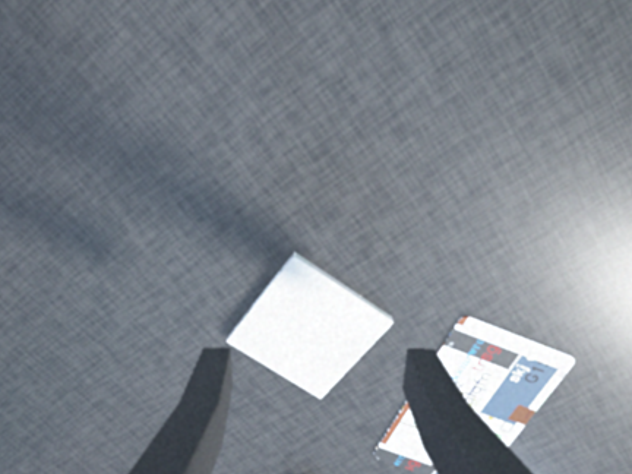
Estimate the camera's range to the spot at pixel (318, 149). 16.2 cm
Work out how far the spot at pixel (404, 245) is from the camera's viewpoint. 17.6 cm
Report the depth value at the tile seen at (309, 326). 18.6 cm
